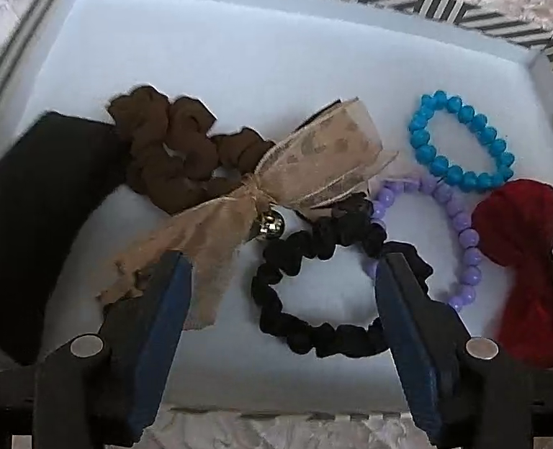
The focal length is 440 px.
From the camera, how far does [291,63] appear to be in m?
0.233

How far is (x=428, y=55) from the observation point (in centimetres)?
25.7

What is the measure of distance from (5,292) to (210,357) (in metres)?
0.080

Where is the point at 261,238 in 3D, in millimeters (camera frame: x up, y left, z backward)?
(-6, 6, -183)

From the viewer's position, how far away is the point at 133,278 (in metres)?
0.144

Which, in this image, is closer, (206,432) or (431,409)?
(431,409)

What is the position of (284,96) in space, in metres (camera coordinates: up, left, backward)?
(0.066, -0.004, -0.223)

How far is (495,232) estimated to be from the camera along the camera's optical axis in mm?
198

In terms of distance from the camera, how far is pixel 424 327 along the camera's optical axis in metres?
0.088

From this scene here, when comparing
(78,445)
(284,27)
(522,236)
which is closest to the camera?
(78,445)

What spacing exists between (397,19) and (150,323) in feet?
0.800

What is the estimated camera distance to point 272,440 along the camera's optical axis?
0.157 m

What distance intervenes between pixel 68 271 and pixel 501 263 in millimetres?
197

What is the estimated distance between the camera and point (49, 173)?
0.500 ft

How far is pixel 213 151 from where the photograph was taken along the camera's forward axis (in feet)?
0.593

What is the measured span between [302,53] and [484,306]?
16.7cm

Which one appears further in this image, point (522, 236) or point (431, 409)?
point (522, 236)
